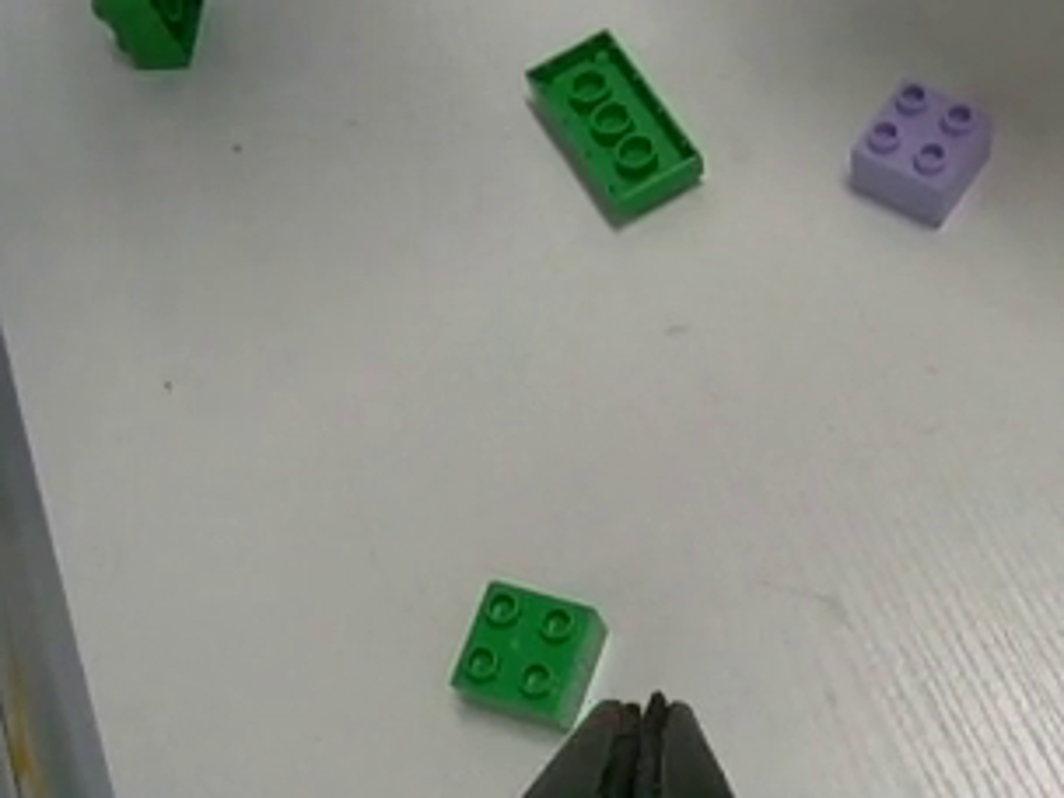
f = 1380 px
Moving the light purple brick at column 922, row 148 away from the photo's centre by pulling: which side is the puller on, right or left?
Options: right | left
right
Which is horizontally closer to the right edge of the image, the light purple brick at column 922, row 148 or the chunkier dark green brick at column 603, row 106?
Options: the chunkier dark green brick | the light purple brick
the light purple brick
